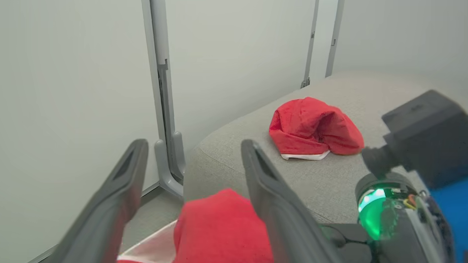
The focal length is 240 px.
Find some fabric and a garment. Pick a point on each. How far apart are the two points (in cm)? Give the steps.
Fabric: pixel (323, 180), depth ≈ 41.8 cm
Garment: pixel (314, 130), depth ≈ 45.1 cm
Offset across the image ≈ 8.6 cm
Depth offset = 45.1 − 41.8 = 3.3 cm
Distance = √(offset across the image² + depth offset²) = √(8.6² + 3.3²) = 9.2 cm
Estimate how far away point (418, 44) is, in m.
1.031
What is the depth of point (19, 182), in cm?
54.5
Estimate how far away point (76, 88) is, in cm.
58.1
